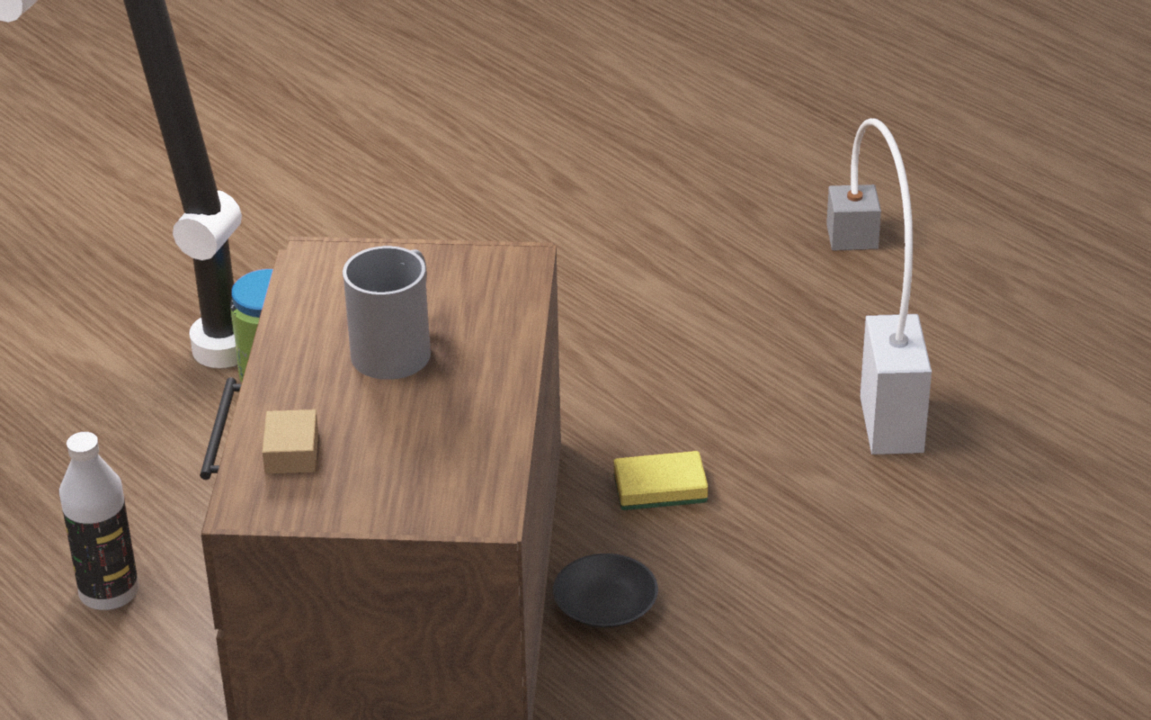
what is distance between the bottle @ (97, 527) and the bowl @ (605, 589)
I need it in meters. Number only.

0.53

Guess how far the bottle @ (97, 527) is from the lens. I need it in meters. Number only.

2.48

Distance of the box @ (290, 441) relative to the mug @ (388, 311)? I need it in meters. Number only.

0.16

Which is the more faraway one, the point at (47, 211) or the bowl @ (605, 589)?

point at (47, 211)

From where the camera stands, is the mug @ (388, 311) or the point at (110, 391) closer?

mug @ (388, 311)

Tell me how far into the scene the box @ (290, 441) sits, measured from the camera. I need it in meters. Number only.

2.30

Between the point at (335, 410) and the point at (207, 416), which is at greater depth?

point at (207, 416)

When you look at this picture and think about how far things are from the camera, which would you say is nearer, the point at (883, 224) or the point at (294, 627)?

point at (294, 627)

